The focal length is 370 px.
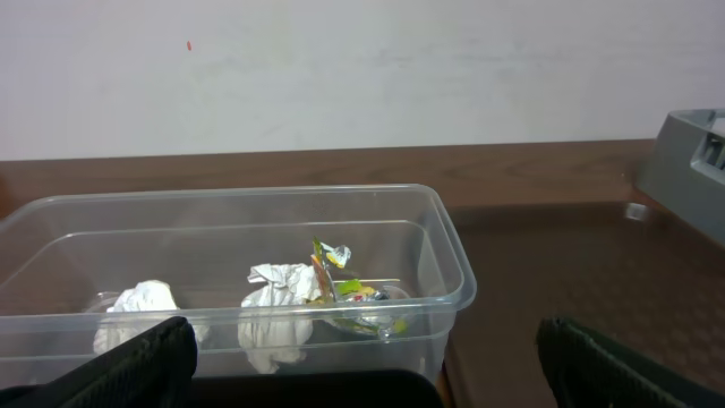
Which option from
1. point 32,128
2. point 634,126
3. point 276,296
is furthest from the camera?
point 634,126

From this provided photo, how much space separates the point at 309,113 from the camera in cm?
59.0

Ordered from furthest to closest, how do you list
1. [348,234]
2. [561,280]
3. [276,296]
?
[561,280]
[348,234]
[276,296]

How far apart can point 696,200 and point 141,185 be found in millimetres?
702

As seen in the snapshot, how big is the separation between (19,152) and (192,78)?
0.321m

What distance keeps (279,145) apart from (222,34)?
0.181 metres

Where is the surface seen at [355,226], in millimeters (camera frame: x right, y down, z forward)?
(-9, 18, 314)

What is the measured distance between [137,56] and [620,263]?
66.9 cm

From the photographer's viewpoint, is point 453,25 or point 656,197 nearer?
point 656,197

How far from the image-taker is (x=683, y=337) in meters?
0.286

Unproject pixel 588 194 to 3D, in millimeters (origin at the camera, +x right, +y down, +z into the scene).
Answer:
(295, -14, 483)

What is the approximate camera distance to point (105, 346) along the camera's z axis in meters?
0.203

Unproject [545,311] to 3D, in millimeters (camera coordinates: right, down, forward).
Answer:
(153, 90, 310)

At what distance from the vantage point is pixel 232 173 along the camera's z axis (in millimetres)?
545

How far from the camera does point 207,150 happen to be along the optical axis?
2.001ft

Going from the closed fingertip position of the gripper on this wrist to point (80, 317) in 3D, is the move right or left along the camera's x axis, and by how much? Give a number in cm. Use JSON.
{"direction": "left", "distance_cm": 14.9}

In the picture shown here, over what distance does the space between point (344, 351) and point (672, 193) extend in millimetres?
456

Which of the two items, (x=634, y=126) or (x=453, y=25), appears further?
(x=634, y=126)

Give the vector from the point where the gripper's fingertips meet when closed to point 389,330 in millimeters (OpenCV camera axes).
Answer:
(14, 37, 112)

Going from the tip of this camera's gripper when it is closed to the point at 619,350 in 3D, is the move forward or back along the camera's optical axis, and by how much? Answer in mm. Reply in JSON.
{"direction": "back", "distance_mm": 24}

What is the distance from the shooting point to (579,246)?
384mm

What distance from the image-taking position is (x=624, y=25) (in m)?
0.550

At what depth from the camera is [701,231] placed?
0.401 meters

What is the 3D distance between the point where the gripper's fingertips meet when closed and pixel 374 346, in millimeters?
128

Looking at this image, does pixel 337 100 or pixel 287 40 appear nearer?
pixel 287 40

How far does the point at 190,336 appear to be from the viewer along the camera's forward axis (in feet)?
0.310

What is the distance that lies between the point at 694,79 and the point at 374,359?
0.721m
